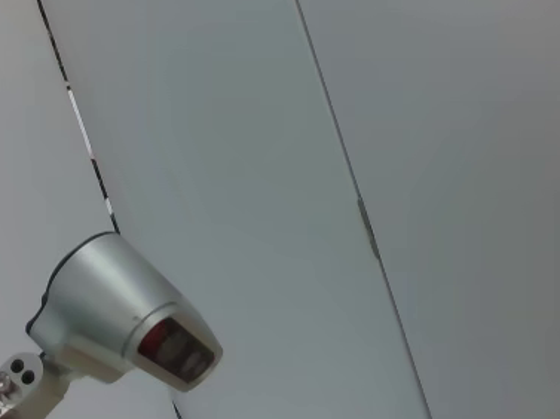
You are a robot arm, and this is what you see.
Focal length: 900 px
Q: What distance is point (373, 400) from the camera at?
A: Approx. 73.2 centimetres
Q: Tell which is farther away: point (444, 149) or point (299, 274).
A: Point (299, 274)
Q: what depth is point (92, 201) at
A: Approx. 96.8 centimetres
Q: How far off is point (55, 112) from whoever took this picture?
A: Approx. 95.3 centimetres
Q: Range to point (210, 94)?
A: Approx. 77.9 centimetres
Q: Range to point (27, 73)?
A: Approx. 93.9 centimetres
